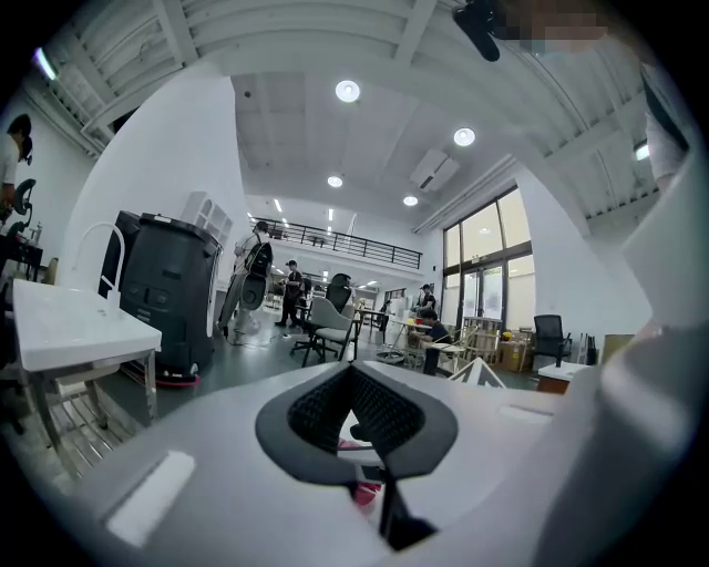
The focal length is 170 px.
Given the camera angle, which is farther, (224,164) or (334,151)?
(334,151)

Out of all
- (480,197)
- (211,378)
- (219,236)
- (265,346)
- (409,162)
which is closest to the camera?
(211,378)

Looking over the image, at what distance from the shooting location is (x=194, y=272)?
2.650 ft

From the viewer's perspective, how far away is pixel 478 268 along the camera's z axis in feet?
14.179

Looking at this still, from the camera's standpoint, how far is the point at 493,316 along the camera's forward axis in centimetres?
351.4

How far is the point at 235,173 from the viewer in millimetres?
2470

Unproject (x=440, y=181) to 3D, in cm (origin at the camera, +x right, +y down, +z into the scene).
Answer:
(296.6, -320.4, 454.2)

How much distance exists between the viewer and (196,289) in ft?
2.763

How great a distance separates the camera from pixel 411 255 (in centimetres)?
698.7

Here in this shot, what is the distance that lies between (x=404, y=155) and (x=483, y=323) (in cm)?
526.6

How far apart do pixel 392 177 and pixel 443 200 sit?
2112 millimetres

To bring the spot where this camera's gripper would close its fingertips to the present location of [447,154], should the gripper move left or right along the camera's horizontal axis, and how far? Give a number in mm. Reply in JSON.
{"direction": "right", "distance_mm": 3007}

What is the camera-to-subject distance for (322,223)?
25.909 ft

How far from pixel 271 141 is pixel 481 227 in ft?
24.717

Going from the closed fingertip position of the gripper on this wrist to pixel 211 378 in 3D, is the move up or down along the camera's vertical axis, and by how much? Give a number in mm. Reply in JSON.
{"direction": "down", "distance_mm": 656}

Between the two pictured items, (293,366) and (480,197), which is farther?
(480,197)

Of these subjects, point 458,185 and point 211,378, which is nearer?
point 211,378

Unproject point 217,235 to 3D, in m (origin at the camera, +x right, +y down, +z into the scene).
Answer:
(-2.129, -0.731, 2.275)

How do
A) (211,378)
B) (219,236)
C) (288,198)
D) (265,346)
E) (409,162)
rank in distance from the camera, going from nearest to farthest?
(211,378)
(265,346)
(219,236)
(409,162)
(288,198)

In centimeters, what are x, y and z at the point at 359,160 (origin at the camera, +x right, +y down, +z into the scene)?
(38.4, -417.3, 506.8)

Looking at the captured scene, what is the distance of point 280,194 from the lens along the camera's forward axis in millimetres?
6137

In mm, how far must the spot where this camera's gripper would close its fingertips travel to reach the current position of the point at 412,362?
2675

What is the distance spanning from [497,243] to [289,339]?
5.631 metres

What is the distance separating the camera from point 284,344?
2.268 meters

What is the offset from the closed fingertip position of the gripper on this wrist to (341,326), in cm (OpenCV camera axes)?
(-7.0, 37.4, 140.3)

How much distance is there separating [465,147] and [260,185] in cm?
745.6

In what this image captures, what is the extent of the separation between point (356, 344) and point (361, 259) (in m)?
4.995
